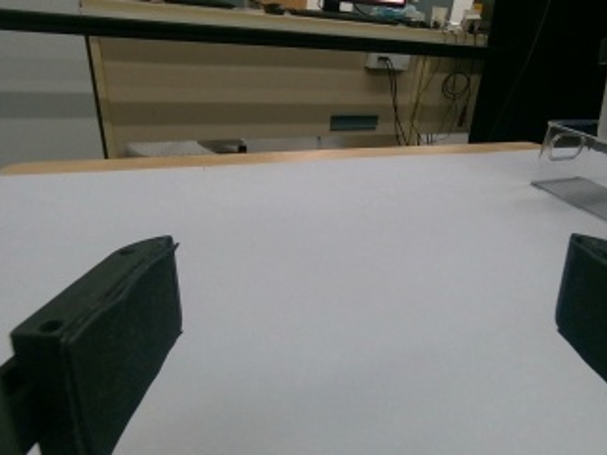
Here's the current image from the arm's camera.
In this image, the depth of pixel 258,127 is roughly 1.54 metres.
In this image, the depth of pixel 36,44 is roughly 1.18 metres.
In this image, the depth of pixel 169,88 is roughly 1.38 metres.
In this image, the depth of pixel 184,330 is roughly 0.22 metres.
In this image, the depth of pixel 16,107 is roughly 1.23 metres.
